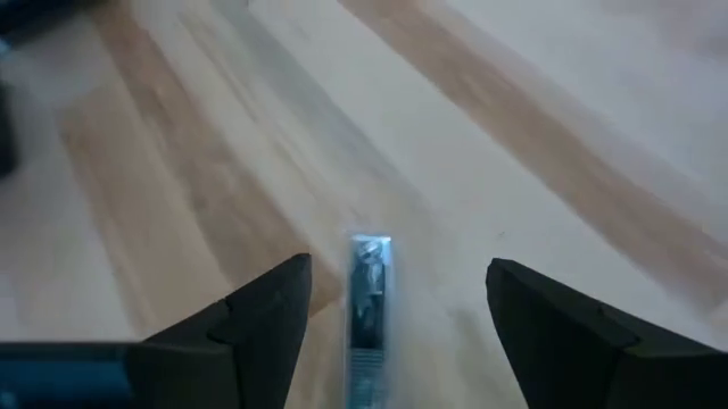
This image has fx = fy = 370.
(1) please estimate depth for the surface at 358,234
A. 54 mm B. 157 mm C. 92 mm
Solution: B.
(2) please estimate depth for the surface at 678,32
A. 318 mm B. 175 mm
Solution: B.
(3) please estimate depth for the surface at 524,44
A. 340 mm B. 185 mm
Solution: B.
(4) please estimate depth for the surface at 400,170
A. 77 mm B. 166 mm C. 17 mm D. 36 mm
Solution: B.
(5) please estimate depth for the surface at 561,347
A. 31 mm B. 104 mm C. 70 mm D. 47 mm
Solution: C.
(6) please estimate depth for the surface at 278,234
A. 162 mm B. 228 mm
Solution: A.
